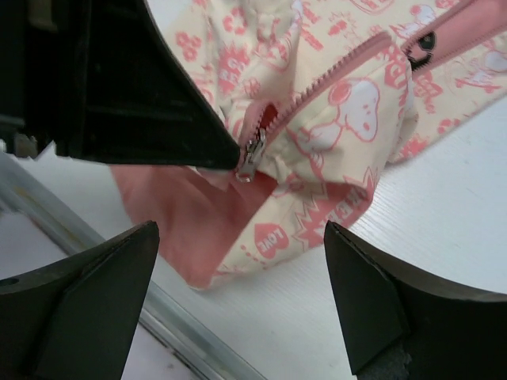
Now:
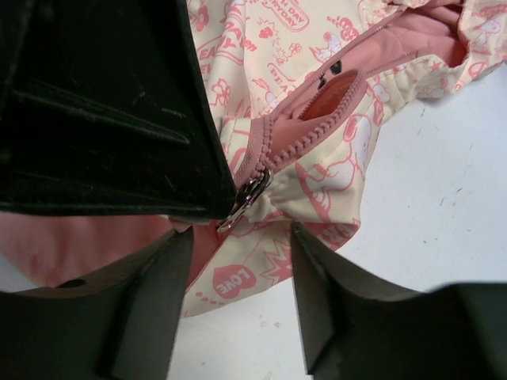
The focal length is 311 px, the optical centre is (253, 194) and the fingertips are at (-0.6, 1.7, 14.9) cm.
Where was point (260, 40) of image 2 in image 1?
[329, 38]
